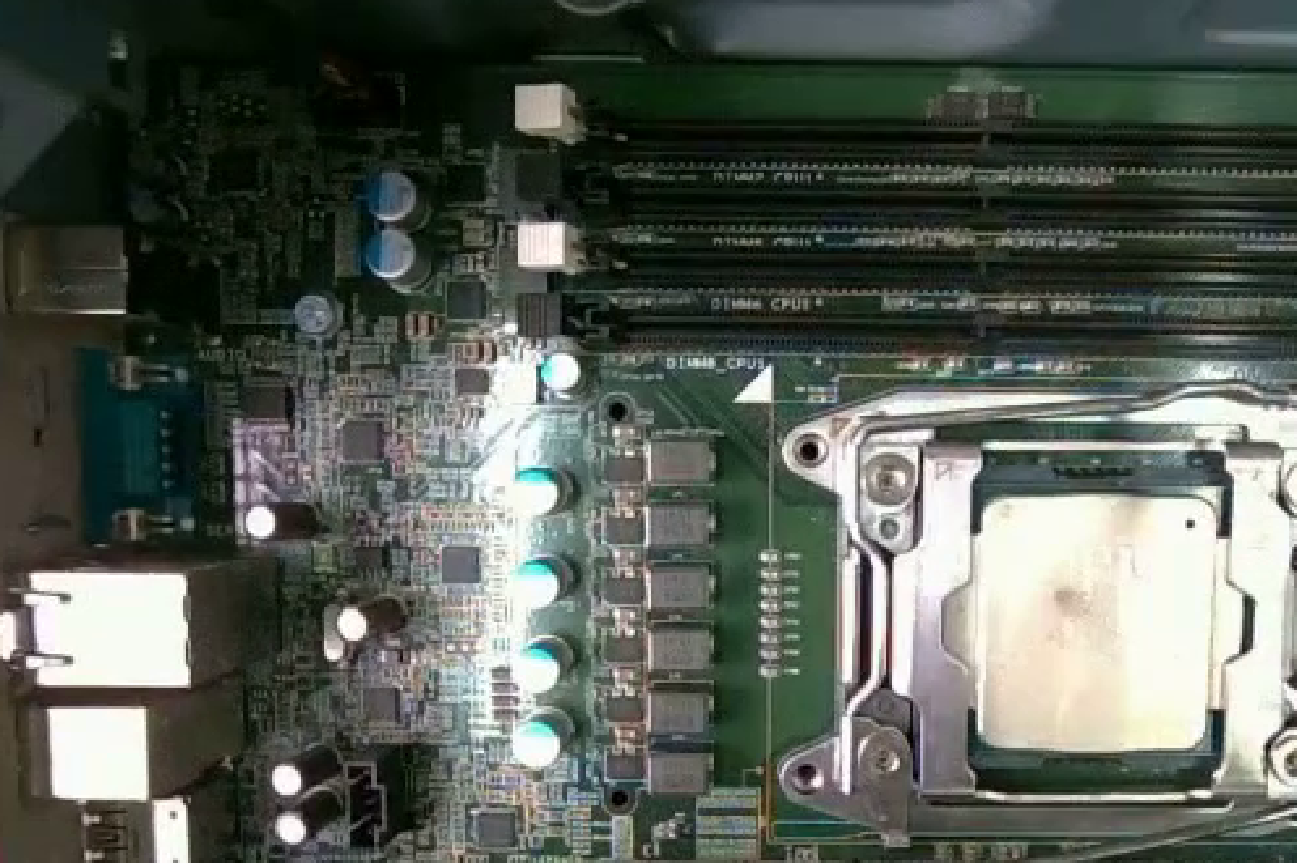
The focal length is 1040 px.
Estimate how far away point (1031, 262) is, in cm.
16.8
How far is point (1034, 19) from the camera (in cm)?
15.6
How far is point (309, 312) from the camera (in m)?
0.169
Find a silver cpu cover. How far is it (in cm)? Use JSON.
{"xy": [1086, 576], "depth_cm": 16.7}
